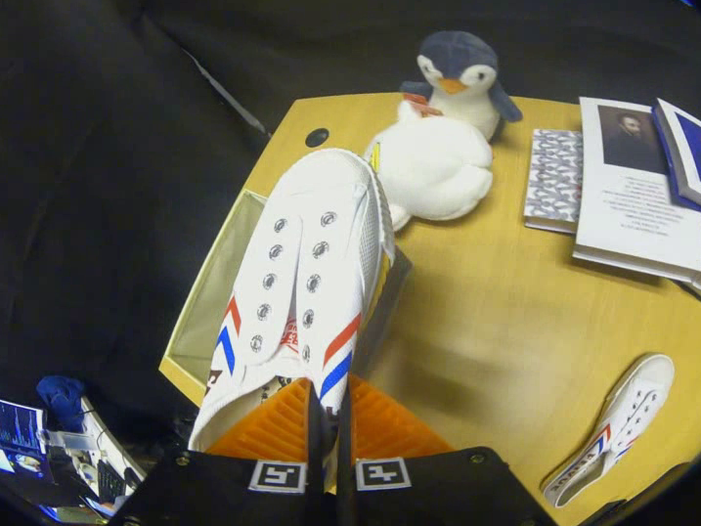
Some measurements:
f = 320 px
estimated depth of point (467,133) - 351 millimeters
point (138,274) depth from viewpoint - 872 millimeters
distance from camera to point (186,249) - 990 millimeters
